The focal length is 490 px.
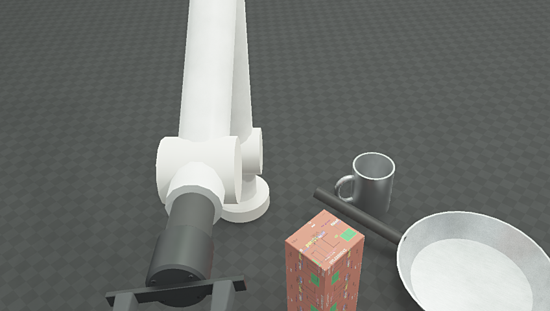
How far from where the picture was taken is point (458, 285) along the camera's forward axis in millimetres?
789

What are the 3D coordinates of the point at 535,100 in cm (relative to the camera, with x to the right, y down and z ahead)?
(62.5, -13.2, 118.2)

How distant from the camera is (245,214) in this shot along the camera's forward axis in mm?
900

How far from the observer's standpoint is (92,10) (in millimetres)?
1698

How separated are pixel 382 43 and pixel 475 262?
79.3 centimetres

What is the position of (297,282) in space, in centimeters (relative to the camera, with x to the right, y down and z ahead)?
(3.0, 16.9, 65.8)

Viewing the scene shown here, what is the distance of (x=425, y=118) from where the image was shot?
3.757 ft

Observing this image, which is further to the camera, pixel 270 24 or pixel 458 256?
pixel 270 24

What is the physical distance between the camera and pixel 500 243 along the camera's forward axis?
837 mm

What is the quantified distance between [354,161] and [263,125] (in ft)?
1.052

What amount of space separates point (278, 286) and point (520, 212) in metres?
0.473

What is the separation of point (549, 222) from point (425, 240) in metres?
0.240

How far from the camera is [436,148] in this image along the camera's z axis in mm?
1059

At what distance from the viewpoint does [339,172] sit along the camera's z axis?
3.321ft

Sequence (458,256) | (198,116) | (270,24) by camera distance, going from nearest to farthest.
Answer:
1. (198,116)
2. (458,256)
3. (270,24)

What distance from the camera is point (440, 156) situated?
1039 mm

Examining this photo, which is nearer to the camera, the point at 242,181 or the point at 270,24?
the point at 242,181
